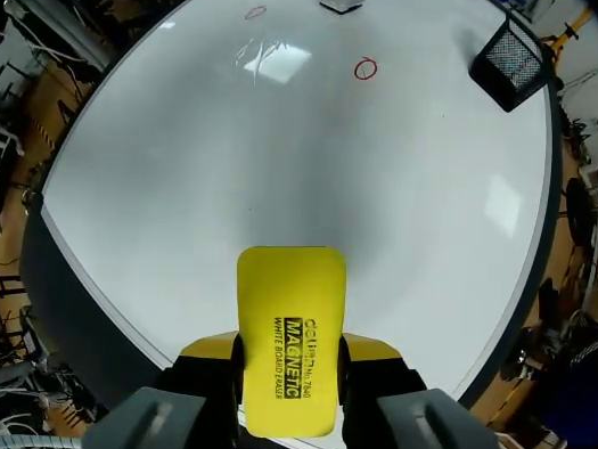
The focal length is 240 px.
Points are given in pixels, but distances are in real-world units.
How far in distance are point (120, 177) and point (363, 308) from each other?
26.1cm

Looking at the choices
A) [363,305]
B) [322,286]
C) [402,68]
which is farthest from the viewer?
[402,68]

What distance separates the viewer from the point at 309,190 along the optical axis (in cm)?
18.6

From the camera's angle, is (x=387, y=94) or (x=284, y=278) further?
(x=387, y=94)

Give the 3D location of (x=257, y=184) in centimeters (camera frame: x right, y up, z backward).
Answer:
(-3.2, 3.2, -18.7)

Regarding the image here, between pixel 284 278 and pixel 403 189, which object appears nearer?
pixel 284 278

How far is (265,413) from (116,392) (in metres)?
0.251

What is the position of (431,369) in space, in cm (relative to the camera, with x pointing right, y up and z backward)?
(12.4, -13.3, -16.8)

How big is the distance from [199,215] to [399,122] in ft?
0.630

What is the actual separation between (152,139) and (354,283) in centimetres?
22.9

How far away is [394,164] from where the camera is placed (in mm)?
186

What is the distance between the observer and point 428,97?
192 mm

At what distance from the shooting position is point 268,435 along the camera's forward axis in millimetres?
82

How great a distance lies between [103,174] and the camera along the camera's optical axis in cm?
19.4

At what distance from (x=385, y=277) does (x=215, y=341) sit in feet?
0.452

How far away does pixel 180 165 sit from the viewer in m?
0.191

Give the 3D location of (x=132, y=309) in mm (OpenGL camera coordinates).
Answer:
(-160, -81, -180)

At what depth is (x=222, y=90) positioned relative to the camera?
0.649 feet

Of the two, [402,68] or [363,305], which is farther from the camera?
[402,68]

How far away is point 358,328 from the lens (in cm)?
17.4

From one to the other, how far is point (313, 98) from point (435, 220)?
15.0cm

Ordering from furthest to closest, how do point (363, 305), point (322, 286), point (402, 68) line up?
point (402, 68) → point (363, 305) → point (322, 286)

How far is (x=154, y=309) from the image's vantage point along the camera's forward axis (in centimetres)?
18.0
